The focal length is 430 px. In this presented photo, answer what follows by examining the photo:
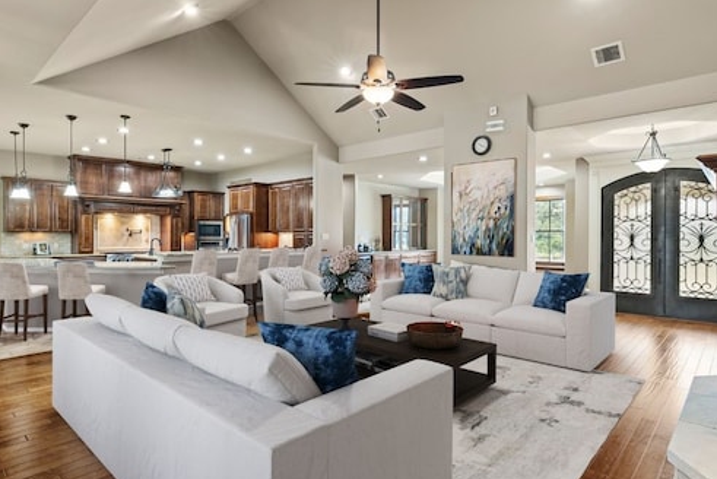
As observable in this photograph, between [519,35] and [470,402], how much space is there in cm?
396

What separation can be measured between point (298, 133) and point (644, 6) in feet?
16.5

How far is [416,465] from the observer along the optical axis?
1801 millimetres

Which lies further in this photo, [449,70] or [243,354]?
[449,70]

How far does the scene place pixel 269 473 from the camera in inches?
48.0

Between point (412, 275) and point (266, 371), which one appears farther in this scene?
point (412, 275)

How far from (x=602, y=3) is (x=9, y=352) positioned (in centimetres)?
687

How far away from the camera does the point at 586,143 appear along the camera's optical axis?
6360mm

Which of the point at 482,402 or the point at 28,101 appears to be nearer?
the point at 482,402

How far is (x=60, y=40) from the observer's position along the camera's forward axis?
11.6 feet

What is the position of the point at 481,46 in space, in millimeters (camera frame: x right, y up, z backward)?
(1444, 2288, -5150)

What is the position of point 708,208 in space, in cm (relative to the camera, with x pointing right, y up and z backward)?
(501, 45, -631)

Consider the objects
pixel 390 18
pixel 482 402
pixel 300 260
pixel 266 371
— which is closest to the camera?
pixel 266 371

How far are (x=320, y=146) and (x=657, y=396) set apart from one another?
6.13 m

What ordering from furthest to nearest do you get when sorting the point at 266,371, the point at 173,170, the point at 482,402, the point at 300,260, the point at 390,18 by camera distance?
the point at 173,170 → the point at 300,260 → the point at 390,18 → the point at 482,402 → the point at 266,371

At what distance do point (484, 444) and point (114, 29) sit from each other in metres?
4.58

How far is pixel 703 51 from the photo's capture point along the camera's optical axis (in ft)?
14.1

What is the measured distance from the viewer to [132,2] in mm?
3475

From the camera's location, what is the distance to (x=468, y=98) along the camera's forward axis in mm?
5917

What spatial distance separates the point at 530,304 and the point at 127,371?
156 inches

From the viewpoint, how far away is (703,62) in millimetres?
4381

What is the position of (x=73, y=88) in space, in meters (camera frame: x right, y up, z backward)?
(-3.27, 1.74, -4.91)

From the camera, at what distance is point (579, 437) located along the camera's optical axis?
2.70 metres
